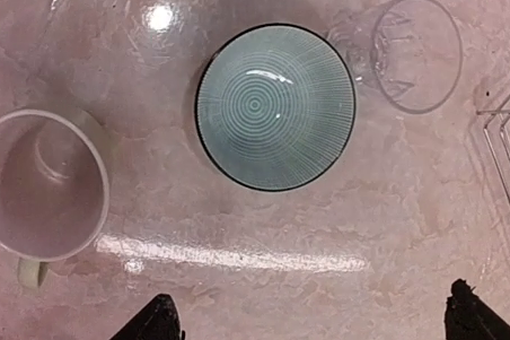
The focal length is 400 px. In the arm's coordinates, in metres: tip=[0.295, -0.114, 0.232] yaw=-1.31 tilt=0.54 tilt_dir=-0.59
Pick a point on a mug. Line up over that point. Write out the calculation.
Mug: at (38, 177)
Spot straight below the gripper: (189, 155)
Offset right in the image ≈ -0.121 m
Offset up in the image ≈ -0.008 m
Image right, in the arm's axes = (cos(yaw), sin(yaw)) = (cos(-1.31), sin(-1.31)) = (0.258, -0.966)
Image up, in the arm's axes = (-sin(yaw), cos(yaw)) = (0.966, 0.258)
Move = offset right × image right + offset up × image up = -0.121 × (0.258, -0.966) + (-0.008) × (0.966, 0.258) = (-0.039, 0.115) m
New position = tip + move = (0.295, -0.114) + (-0.039, 0.115) = (0.256, 0.001) m
Length of the move = √((-0.039)² + 0.115²) = 0.121 m
Lined up before the move (within 0.02 m)? 0.121 ≥ 0.02, so no
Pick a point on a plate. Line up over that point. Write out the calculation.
Plate: at (277, 95)
Spot straight below the gripper: (189, 155)
Offset right in the image ≈ 0.064 m
Offset up in the image ≈ 0.044 m
Image right, in the arm's axes = (cos(yaw), sin(yaw)) = (cos(-1.31), sin(-1.31)) = (0.258, -0.966)
Image up, in the arm's axes = (-sin(yaw), cos(yaw)) = (0.966, 0.258)
Move = offset right × image right + offset up × image up = 0.064 × (0.258, -0.966) + 0.044 × (0.966, 0.258) = (0.059, -0.050) m
New position = tip + move = (0.295, -0.114) + (0.059, -0.050) = (0.354, -0.164) m
Length of the move = √(0.059² + (-0.050)²) = 0.077 m
Lined up before the move (within 0.02 m)? 0.077 ≥ 0.02, so no
